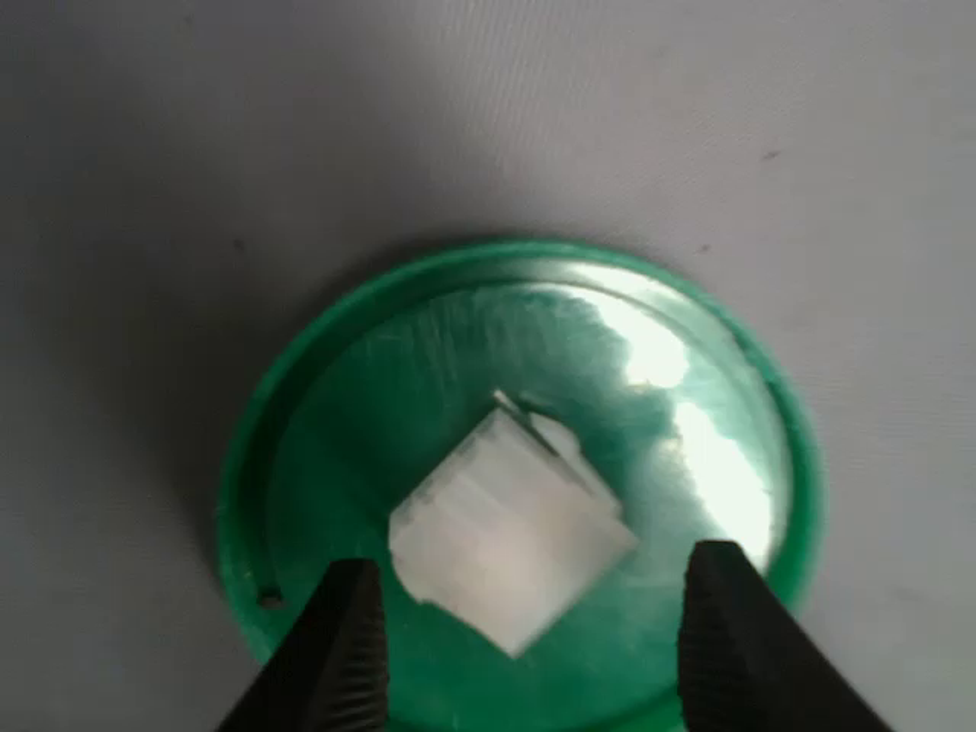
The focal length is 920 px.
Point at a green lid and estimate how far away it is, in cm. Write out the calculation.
Position in the image: (305, 410)
Endpoints: (221, 485), (819, 485)
Apparent span = 819 - 221 = 598 px
Actual span: about 9.0 cm
Distance from the camera = focal length * actual span / apparent span = 920 * 9.0 / 598 = 13.8 cm
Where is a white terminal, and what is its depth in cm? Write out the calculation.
Position in the image: (513, 551)
Endpoints: (445, 610), (580, 453)
Apparent span = sqrt((580 - 445)^2 + (610 - 453)^2) = 207 px
Actual span: about 3.2 cm
Distance from the camera = focal length * actual span / apparent span = 920 * 3.2 / 207 = 14.2 cm
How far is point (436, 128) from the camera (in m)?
0.12
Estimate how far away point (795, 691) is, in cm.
8.8
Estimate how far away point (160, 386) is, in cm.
13.1
